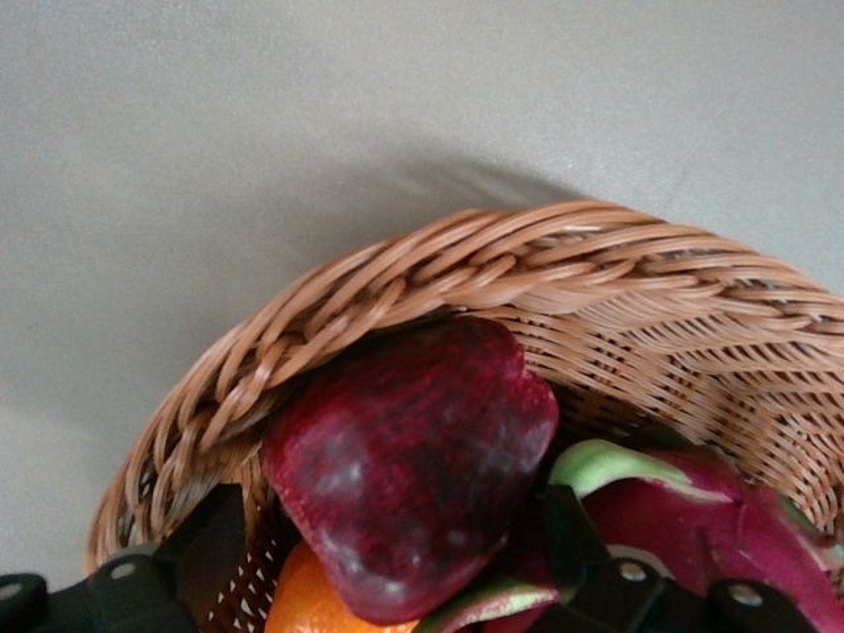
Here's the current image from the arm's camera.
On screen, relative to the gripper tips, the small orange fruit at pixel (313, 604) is lower.
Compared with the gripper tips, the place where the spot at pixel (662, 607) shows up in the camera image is lower.
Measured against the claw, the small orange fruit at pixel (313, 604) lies left.
